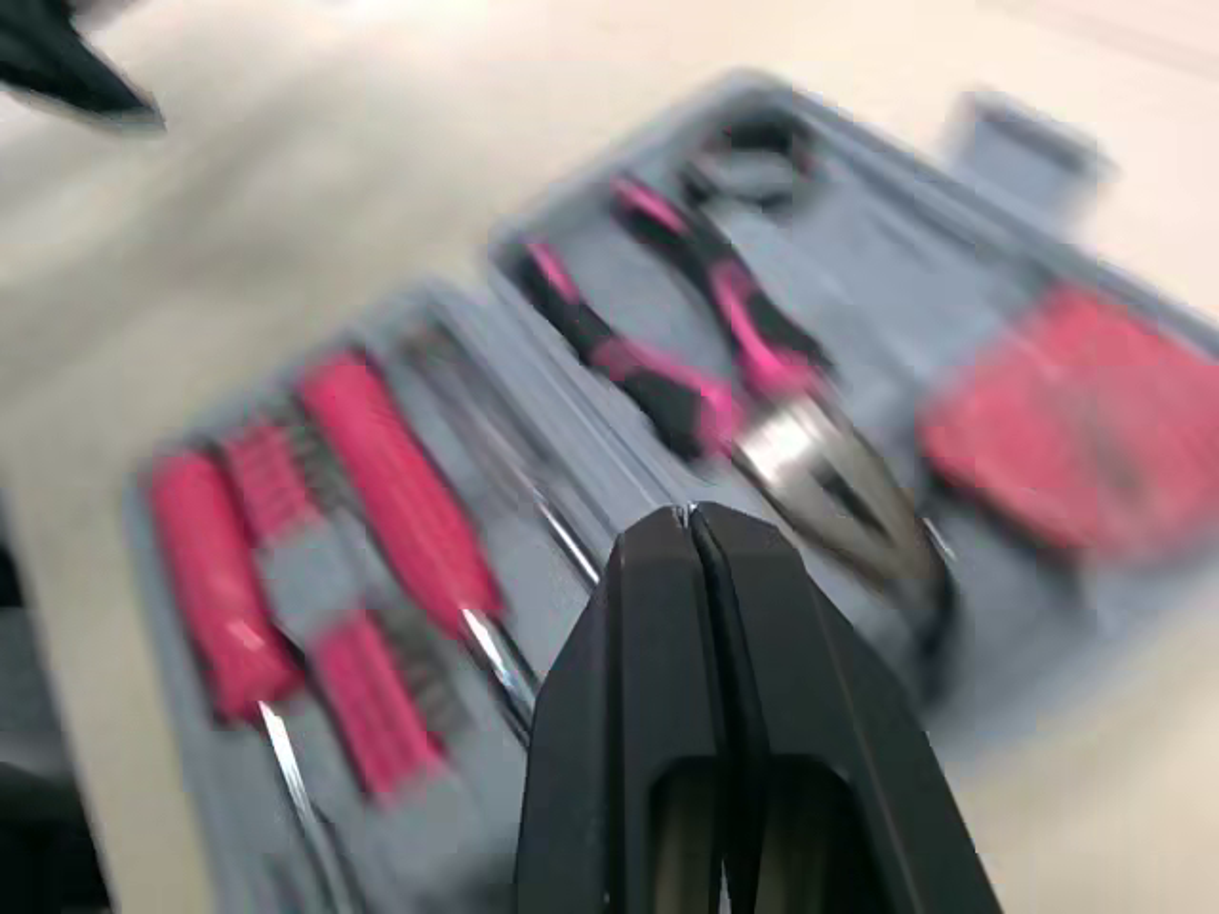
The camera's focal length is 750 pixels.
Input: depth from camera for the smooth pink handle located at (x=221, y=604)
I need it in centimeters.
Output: About 20.1 centimeters from the camera.
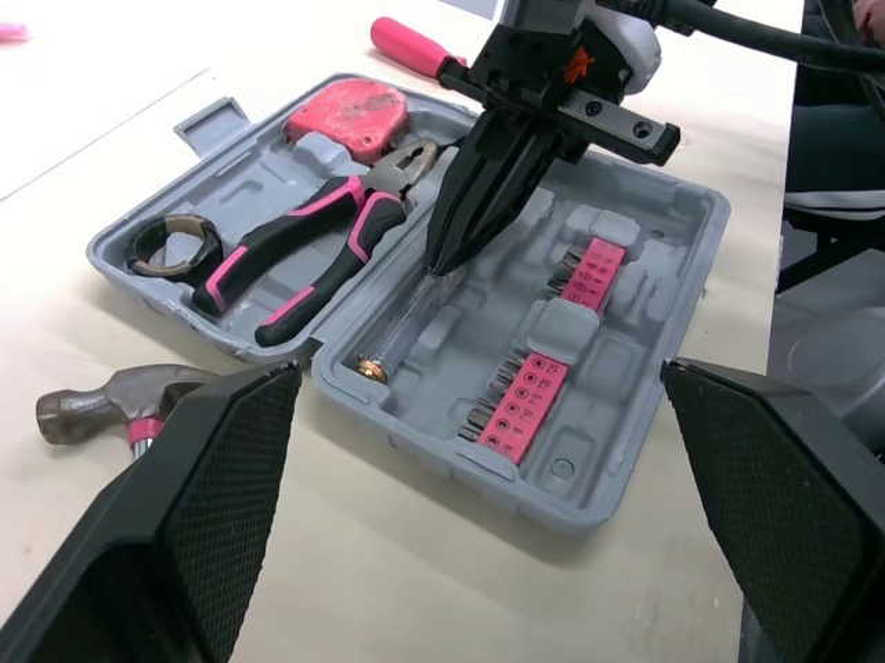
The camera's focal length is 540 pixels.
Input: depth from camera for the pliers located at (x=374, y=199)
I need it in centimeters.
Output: About 26.2 centimeters from the camera.
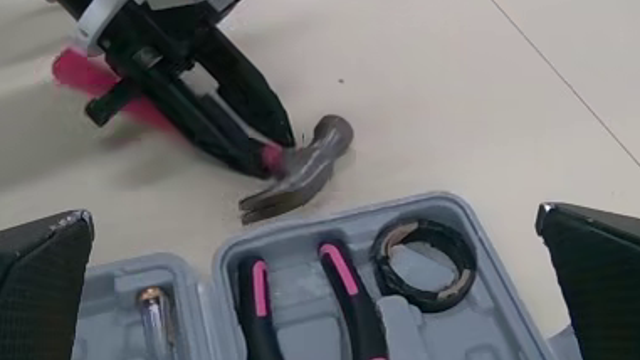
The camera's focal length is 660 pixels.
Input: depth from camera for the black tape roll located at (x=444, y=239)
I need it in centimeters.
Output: About 30.1 centimeters from the camera.
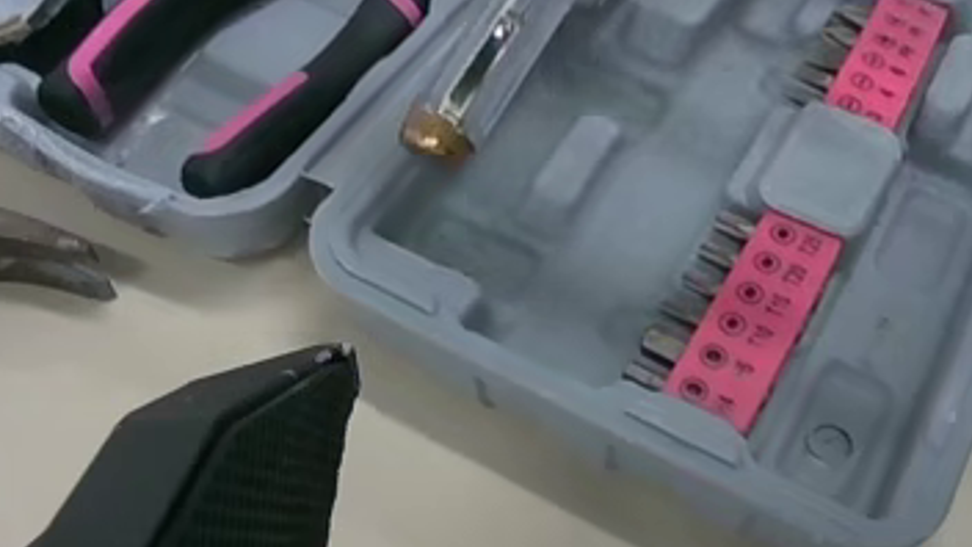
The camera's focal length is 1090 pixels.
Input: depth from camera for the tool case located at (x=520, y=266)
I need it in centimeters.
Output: About 20.0 centimeters from the camera.
